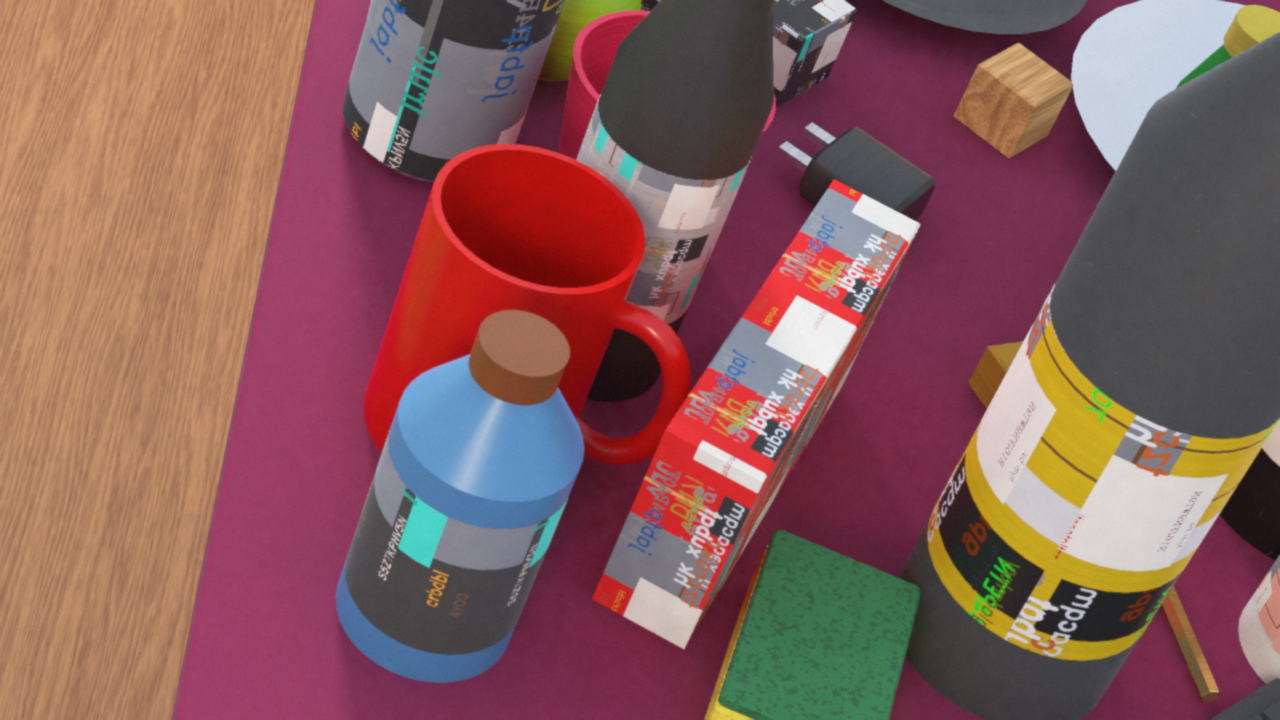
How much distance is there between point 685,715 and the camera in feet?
3.173

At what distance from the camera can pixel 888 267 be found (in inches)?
40.76

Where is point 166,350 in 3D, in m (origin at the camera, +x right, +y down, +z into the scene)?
(-0.387, -0.008, 2.267)

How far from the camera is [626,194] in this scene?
3.295ft

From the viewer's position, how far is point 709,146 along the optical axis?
0.986 metres

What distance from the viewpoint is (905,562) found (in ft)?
3.412

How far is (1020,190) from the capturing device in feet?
4.119

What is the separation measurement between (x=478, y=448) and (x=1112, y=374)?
20.9 centimetres

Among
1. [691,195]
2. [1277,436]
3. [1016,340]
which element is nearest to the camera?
[691,195]

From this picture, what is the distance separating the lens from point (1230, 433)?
91.2cm

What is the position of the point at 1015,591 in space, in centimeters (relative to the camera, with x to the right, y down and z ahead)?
(13.1, 8.1, 97.0)

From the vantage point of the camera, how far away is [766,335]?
0.986 m

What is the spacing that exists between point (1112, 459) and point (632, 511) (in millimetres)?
166

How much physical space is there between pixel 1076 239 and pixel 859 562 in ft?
0.957

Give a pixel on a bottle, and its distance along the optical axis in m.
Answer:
[463, 505], 0.886 m

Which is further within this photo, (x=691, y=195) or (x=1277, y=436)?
(x=1277, y=436)

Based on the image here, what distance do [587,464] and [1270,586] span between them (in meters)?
0.267

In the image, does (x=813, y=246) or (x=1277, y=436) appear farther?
(x=1277, y=436)

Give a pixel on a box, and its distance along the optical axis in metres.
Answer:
(753, 414), 0.953 metres
